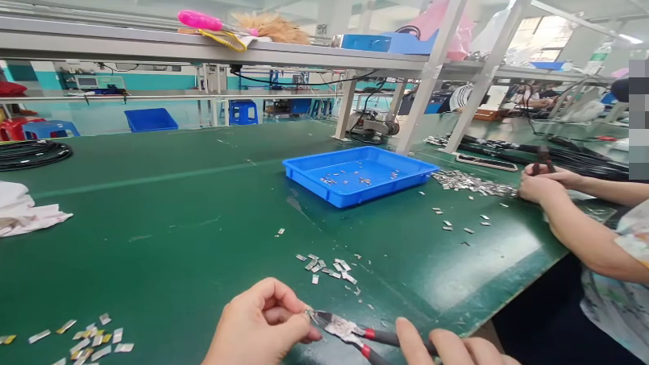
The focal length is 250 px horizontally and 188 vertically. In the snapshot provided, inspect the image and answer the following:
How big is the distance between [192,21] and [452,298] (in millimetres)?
573

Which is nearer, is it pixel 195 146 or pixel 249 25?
pixel 249 25

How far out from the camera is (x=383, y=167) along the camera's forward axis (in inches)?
33.71

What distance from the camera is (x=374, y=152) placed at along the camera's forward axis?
0.904 metres

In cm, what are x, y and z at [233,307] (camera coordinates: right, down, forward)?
(-8.4, 14.9, 23.7)

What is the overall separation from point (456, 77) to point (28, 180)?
1433 mm

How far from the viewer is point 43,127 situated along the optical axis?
1.716 meters

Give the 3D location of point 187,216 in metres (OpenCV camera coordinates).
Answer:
(-0.278, 0.094, 0.481)

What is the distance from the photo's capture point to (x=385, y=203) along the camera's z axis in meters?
0.640

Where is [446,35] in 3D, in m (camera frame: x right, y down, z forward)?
(0.324, -0.525, 0.679)

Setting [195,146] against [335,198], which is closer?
[335,198]

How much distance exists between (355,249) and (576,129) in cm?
260.2

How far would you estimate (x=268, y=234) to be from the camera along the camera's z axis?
1.555ft

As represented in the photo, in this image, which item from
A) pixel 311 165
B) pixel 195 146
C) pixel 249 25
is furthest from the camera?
pixel 195 146

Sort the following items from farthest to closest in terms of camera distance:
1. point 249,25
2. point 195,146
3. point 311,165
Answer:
point 195,146, point 311,165, point 249,25

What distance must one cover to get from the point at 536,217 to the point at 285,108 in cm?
485.2

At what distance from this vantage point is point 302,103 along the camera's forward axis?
15.912 ft

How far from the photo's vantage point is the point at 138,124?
2.424 m

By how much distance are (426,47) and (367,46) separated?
204 millimetres

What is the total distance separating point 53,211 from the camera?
41.6 cm

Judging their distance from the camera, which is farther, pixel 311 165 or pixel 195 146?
pixel 195 146

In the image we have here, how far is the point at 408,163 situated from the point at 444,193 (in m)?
0.171

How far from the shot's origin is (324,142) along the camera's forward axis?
115.5cm
